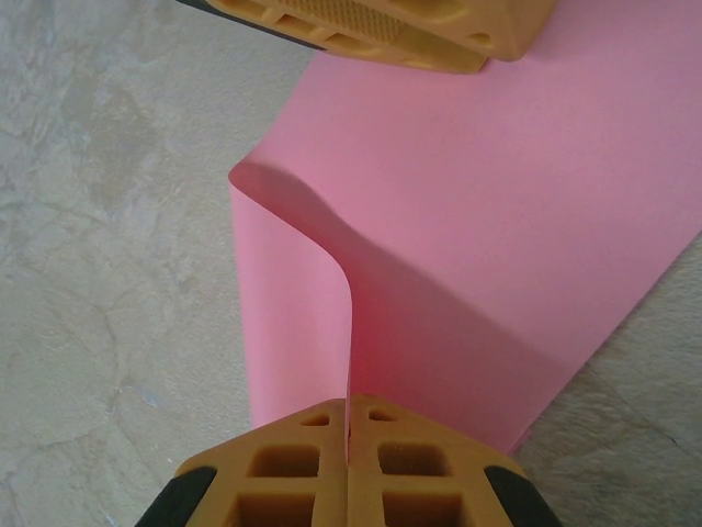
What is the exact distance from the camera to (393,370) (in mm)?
99

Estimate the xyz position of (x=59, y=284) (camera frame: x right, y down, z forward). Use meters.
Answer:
(-0.118, 0.010, 0.176)

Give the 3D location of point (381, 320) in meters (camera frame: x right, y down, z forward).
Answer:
(0.008, 0.014, 0.102)

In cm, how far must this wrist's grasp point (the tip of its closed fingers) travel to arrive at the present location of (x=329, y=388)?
1.4

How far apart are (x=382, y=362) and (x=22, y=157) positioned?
0.201m

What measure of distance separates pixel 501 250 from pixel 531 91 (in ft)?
0.110

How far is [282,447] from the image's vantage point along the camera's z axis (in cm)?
7.2

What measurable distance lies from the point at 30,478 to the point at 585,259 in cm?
21.9

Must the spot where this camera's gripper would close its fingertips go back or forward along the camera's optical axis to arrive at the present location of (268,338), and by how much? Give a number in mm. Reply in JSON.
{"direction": "forward", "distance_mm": 23}

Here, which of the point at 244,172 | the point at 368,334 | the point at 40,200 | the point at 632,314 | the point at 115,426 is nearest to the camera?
the point at 632,314

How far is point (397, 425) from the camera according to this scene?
3.03 inches

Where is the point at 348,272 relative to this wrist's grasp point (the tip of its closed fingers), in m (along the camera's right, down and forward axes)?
(-0.001, -0.031, 0.014)

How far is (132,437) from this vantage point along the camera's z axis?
14.6 cm

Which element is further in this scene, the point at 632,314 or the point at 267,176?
the point at 267,176

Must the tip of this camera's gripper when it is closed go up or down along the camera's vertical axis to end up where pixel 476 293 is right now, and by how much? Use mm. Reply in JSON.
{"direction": "up", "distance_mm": 27}

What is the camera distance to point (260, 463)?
0.070 meters

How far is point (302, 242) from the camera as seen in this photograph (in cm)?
11.4

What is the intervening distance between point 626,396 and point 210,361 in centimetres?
10.7

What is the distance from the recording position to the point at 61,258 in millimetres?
177

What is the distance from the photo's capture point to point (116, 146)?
0.163 metres

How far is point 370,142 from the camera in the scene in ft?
0.351

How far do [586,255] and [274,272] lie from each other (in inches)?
2.95

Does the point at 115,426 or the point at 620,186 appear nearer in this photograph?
the point at 620,186

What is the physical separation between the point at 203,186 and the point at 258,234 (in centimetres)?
3.1

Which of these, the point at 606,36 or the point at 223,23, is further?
the point at 223,23

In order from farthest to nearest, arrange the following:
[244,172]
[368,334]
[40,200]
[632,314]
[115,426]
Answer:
1. [40,200]
2. [115,426]
3. [244,172]
4. [368,334]
5. [632,314]

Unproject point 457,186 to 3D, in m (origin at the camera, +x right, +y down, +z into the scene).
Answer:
(0.024, -0.016, 0.095)
